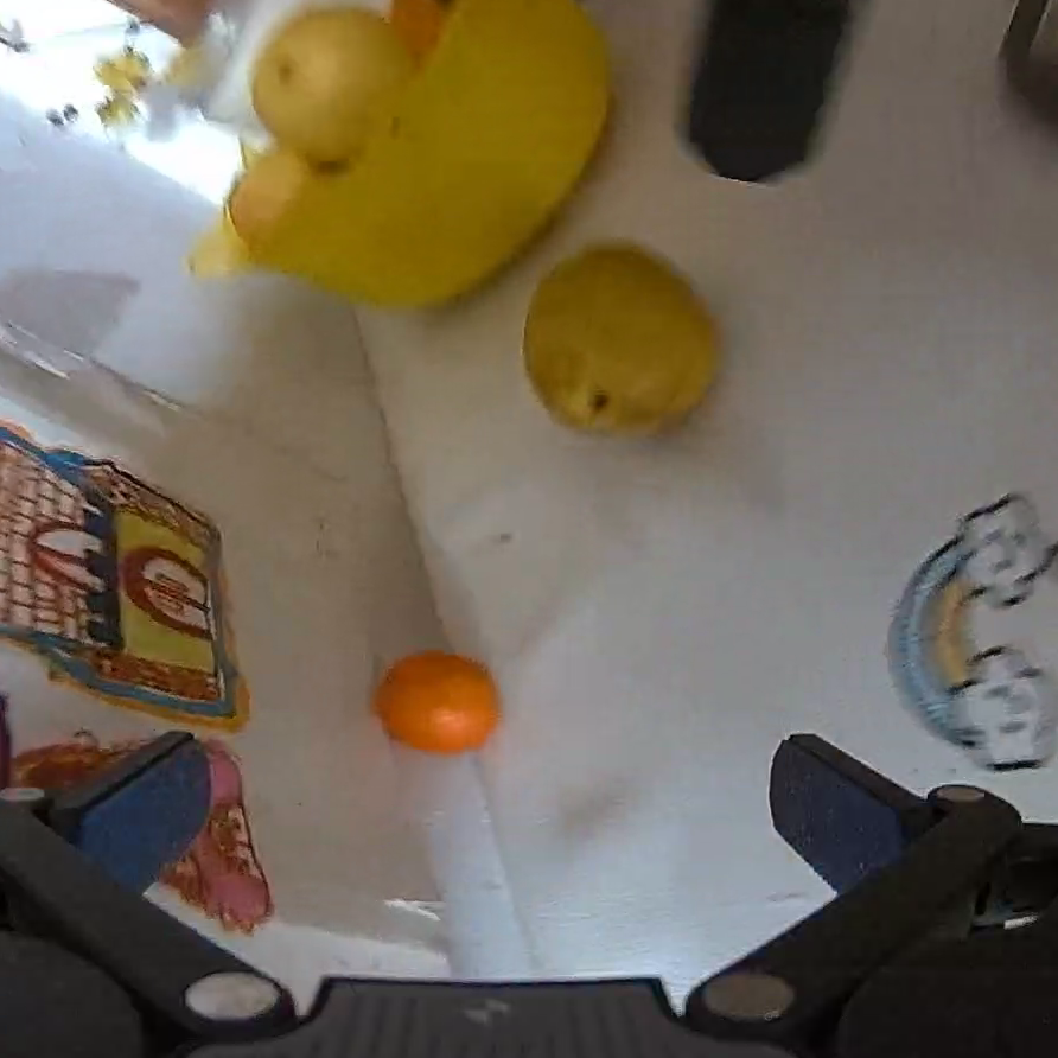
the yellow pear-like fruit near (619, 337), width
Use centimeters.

5.4 cm

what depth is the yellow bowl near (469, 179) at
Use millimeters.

297 mm

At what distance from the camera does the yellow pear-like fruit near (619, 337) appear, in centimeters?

22.0 cm

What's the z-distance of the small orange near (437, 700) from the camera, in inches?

9.5 in

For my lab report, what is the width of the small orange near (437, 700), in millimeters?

36 mm

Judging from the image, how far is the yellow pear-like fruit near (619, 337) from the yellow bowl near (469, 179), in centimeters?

11.6 cm

